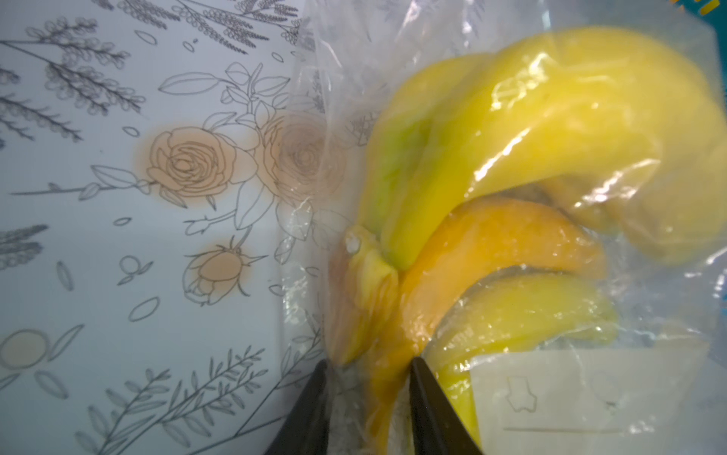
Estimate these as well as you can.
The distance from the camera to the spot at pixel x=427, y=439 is 7 cm.
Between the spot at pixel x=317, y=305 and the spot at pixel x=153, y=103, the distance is 9 cm.
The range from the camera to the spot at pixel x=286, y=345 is 10 cm.
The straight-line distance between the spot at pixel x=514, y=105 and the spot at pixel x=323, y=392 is 9 cm.
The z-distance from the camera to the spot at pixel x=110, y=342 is 8 cm.
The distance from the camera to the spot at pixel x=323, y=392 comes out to 8 cm.
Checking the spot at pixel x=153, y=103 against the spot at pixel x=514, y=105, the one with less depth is the spot at pixel x=514, y=105.
